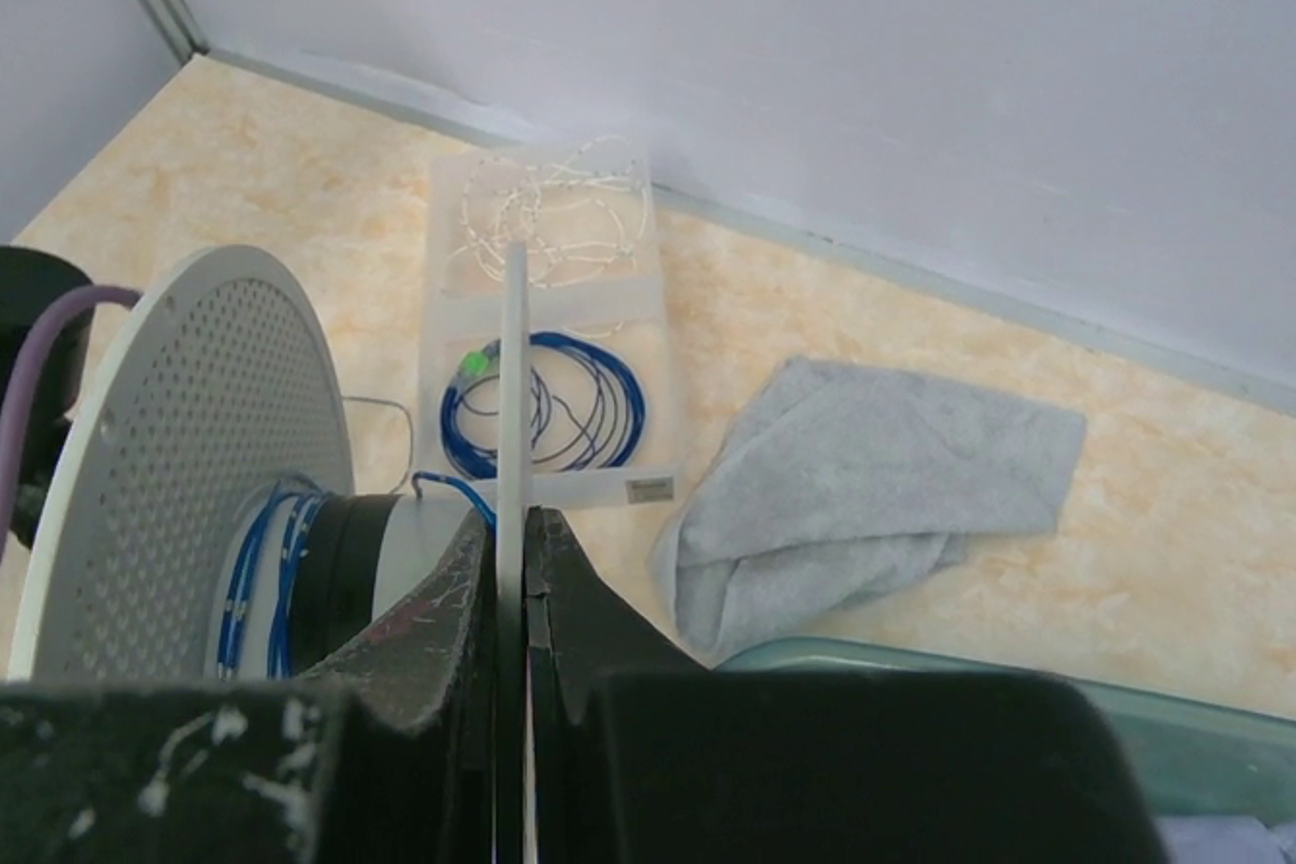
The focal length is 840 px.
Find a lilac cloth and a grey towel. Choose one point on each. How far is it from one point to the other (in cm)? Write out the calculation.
Lilac cloth: at (1231, 830), depth ≈ 38.1 cm
Grey towel: at (878, 462), depth ≈ 51.1 cm
Gap in the image plane ≈ 19.6 cm
Depth gap = 51.1 - 38.1 = 13.0 cm
Straight-line distance = √(gap in the image plane² + depth gap²) = √(19.6² + 13.0²) = 23.5 cm
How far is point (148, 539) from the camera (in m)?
0.14
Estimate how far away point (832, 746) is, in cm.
3.2
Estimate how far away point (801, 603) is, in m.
0.48
